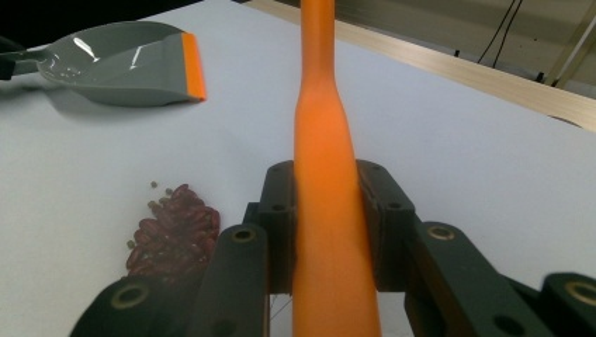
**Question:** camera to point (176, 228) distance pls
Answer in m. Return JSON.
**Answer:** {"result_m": 0.193}

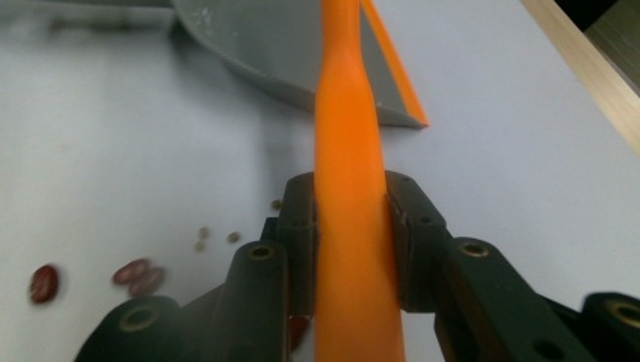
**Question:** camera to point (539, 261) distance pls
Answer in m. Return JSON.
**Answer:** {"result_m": 0.175}

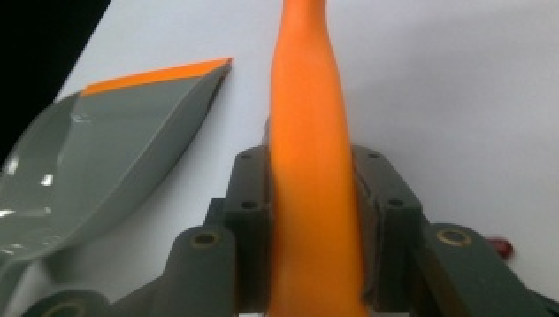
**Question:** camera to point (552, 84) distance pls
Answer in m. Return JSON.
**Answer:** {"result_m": 0.129}

